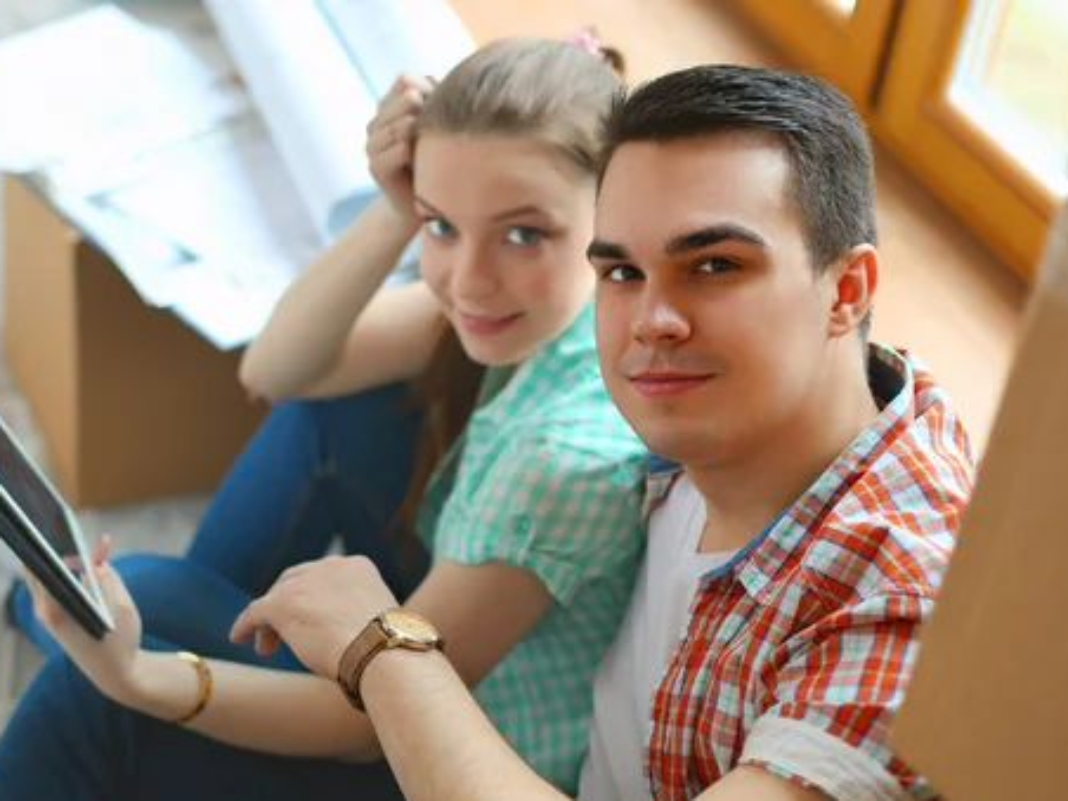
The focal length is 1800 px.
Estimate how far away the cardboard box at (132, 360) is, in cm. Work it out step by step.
Edges: (2, 203), (264, 415)
Actual size ≈ 35.6 cm
Size in the image = √((264 - 2)² + (415 - 203)²) = 337 px
Depth = focal length × actual size / size in the image = 1800 × 35.6 / 337 = 190.1 cm
